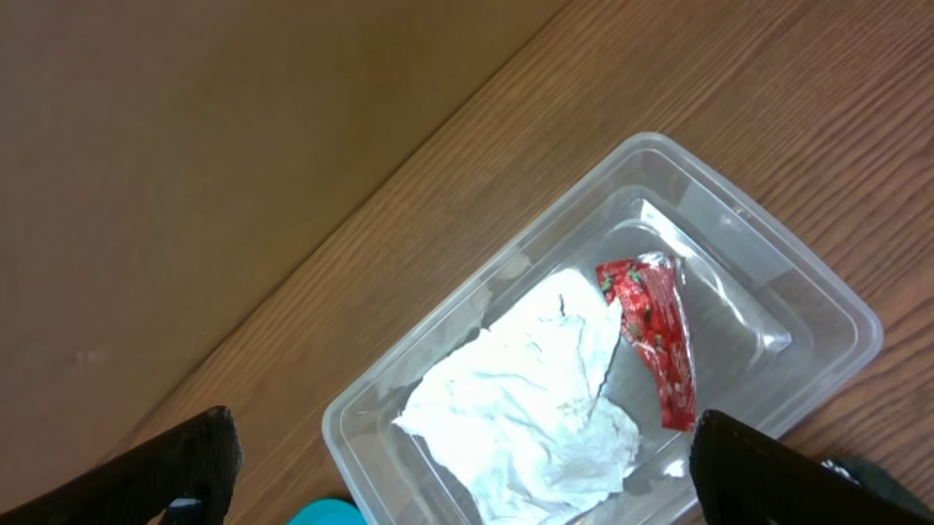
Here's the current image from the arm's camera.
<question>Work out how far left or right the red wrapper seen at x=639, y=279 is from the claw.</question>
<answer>right by 13.6cm</answer>
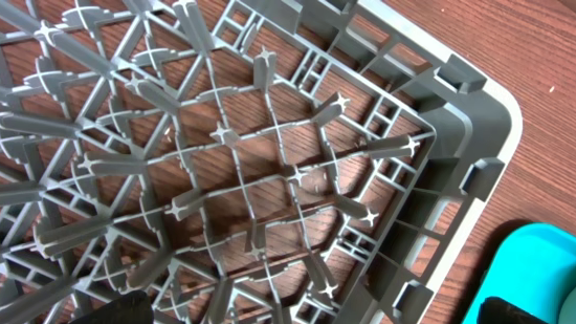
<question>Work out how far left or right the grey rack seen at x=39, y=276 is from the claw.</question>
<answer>left by 21.3cm</answer>
